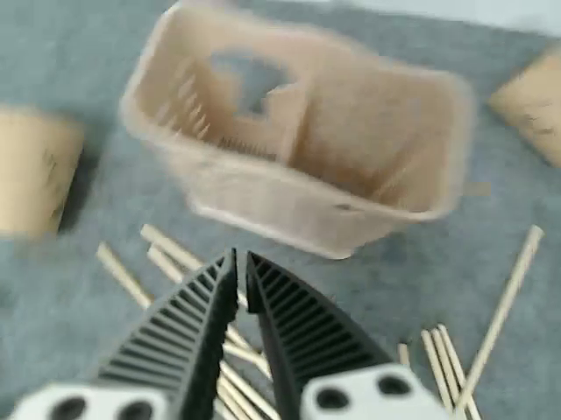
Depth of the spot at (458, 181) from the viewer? Somewhere near 14.0 inches.
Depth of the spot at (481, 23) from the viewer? Somewhere near 15.7 inches.
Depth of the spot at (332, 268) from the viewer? Somewhere near 12.9 inches.
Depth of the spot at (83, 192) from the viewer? Somewhere near 13.2 inches.
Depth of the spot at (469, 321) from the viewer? Somewhere near 12.6 inches.
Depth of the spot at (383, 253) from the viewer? Somewhere near 13.1 inches.
